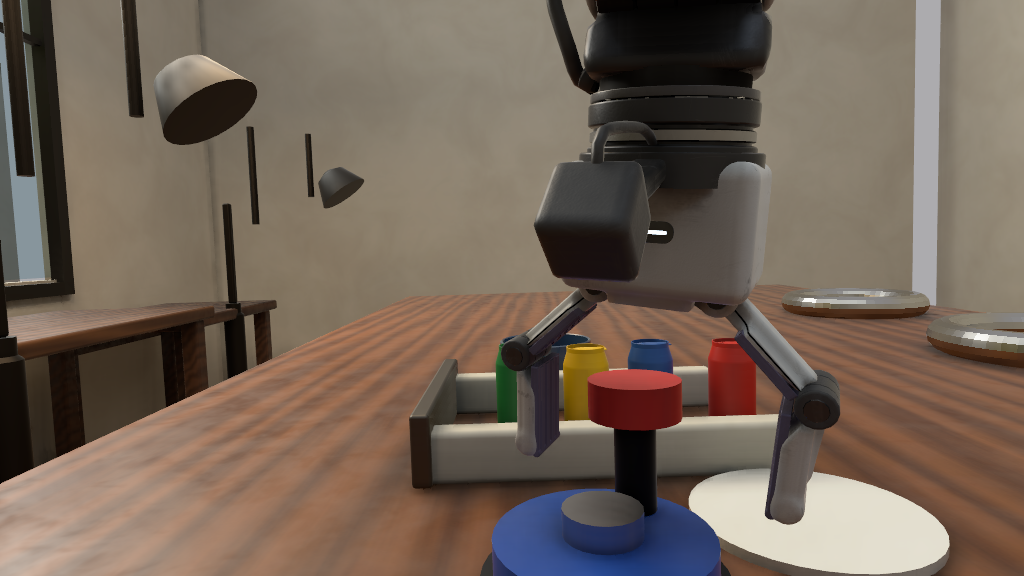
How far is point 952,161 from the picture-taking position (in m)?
3.468

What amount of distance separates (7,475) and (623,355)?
130.0 cm

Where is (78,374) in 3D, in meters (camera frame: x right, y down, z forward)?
(-1.620, 0.323, 2.198)

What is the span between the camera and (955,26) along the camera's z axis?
134.27 inches

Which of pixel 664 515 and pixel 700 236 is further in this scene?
pixel 664 515

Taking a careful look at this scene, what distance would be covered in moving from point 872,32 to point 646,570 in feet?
13.350

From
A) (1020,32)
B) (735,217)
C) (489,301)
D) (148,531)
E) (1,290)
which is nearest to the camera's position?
(735,217)

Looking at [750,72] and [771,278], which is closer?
[750,72]

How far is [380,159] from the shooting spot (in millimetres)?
3440

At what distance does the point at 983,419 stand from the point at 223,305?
271.7cm

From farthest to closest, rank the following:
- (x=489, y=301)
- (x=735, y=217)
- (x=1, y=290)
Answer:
(x=489, y=301), (x=1, y=290), (x=735, y=217)

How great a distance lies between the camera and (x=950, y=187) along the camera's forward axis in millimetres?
3490

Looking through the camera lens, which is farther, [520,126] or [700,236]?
[520,126]

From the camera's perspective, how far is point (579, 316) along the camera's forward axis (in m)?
0.250

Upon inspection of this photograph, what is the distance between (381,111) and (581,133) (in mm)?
1171

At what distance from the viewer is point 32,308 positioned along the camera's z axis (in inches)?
84.68

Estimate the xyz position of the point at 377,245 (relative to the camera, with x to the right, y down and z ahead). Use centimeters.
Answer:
(-79.5, -25.1, 347.4)

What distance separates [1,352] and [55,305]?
124.5 cm

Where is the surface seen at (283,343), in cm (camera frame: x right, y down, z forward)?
(-136.6, 33.2, 351.5)

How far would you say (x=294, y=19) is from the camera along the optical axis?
338.8 centimetres

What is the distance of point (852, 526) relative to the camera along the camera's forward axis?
340 millimetres

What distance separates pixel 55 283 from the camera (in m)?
2.224

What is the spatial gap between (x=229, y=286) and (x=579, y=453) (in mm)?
2393
